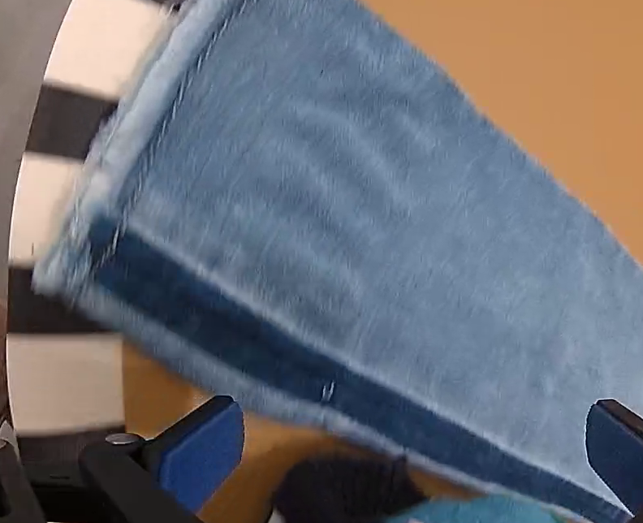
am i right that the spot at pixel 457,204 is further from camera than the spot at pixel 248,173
Yep

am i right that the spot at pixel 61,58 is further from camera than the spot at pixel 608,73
Nope

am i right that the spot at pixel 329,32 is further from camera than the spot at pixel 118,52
Yep

